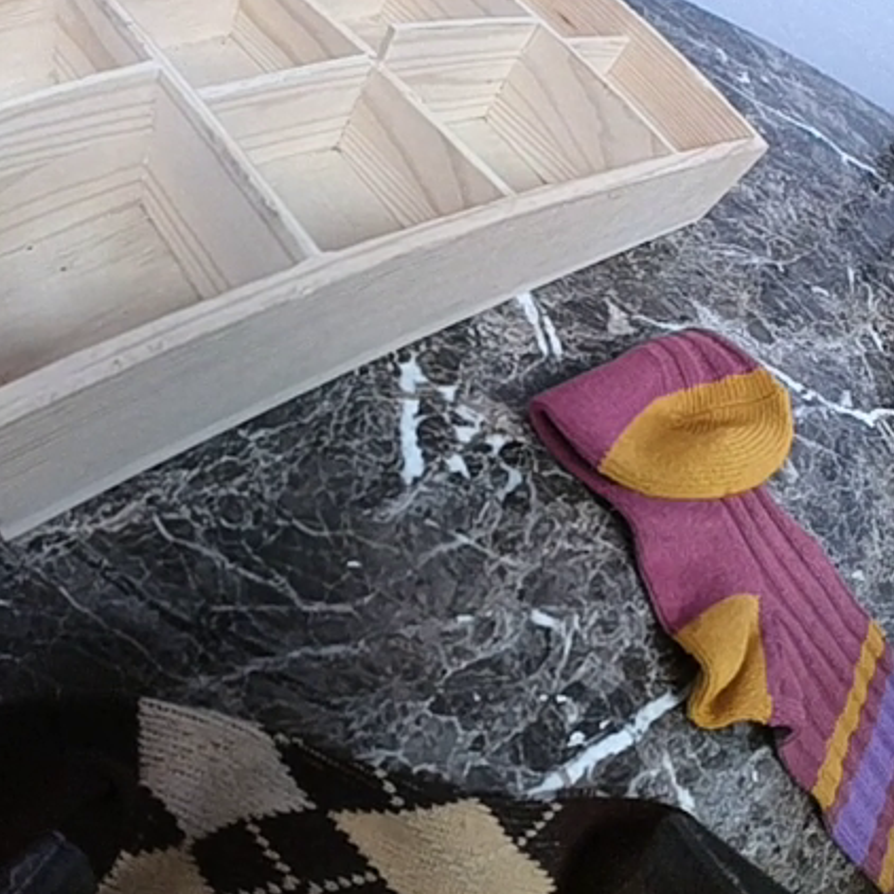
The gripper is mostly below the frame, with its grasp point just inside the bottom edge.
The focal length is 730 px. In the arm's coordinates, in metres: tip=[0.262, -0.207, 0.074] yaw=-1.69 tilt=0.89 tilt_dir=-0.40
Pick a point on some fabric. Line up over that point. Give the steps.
Fabric: at (746, 589)
Going straight down, the gripper lands at: (276, 847)
Offset right in the picture ≈ 0.147 m
Offset up in the picture ≈ 0.066 m
Picture right, in the arm's axes = (cos(yaw), sin(yaw)) = (cos(-1.69), sin(-1.69)) = (-0.119, -0.993)
Picture up, in the arm's axes = (-sin(yaw), cos(yaw)) = (0.993, -0.119)
Move = offset right × picture right + offset up × picture up = 0.147 × (-0.119, -0.993) + 0.066 × (0.993, -0.119) = (0.048, -0.154) m
Goal = tip + move = (0.262, -0.207) + (0.048, -0.154) = (0.310, -0.361) m
Distance to move = √(0.048² + (-0.154)²) = 0.161 m
Lined up already (within 0.02 m)? 0.161 ≥ 0.02, so no
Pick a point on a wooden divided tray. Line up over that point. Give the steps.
Wooden divided tray: at (164, 204)
Going straight down, the gripper lands at: (276, 847)
Offset right in the picture ≈ -0.039 m
Offset up in the picture ≈ 0.160 m
Picture right, in the arm's axes = (cos(yaw), sin(yaw)) = (cos(-1.69), sin(-1.69)) = (-0.119, -0.993)
Picture up, in the arm's axes = (-sin(yaw), cos(yaw)) = (0.993, -0.119)
Move = offset right × picture right + offset up × picture up = -0.039 × (-0.119, -0.993) + 0.160 × (0.993, -0.119) = (0.164, 0.020) m
Goal = tip + move = (0.262, -0.207) + (0.164, 0.020) = (0.426, -0.187) m
Distance to move = √(0.164² + 0.020²) = 0.165 m
Lined up already (within 0.02 m)? 0.165 ≥ 0.02, so no
